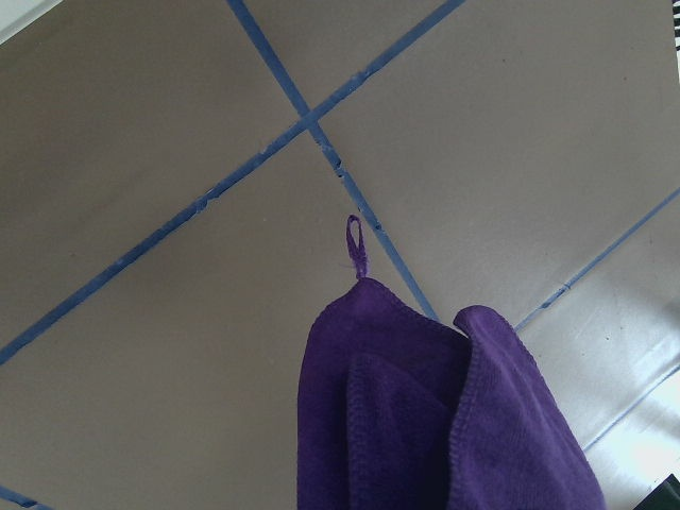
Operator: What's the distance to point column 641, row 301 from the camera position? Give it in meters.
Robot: 0.753 m
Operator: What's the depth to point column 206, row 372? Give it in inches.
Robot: 18.1 in
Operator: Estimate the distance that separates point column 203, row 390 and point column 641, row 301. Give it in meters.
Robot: 0.657 m
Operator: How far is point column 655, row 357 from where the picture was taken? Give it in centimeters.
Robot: 85.4 cm
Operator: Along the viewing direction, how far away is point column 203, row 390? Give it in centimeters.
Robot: 46.7 cm
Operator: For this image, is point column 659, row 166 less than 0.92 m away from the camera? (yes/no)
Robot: yes
